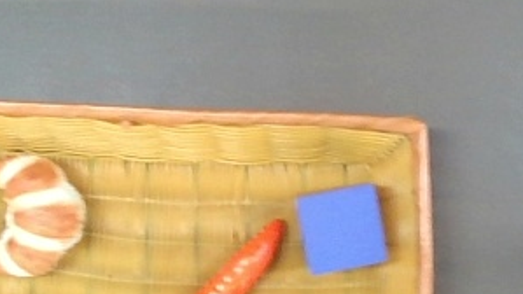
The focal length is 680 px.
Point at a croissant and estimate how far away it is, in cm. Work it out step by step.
Pixel: (44, 221)
Edges: (27, 275), (40, 158)
Size in pixels = sqrt((40 - 27)^2 + (275 - 158)^2) = 118 px
Physical size: about 9.3 cm
Depth = focal length * physical size / size in pixels = 680 * 9.3 / 118 = 53.6 cm
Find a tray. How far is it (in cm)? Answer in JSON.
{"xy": [177, 186], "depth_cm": 57.2}
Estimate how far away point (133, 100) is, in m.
0.570
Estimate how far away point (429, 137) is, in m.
0.574
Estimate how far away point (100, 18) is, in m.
0.566
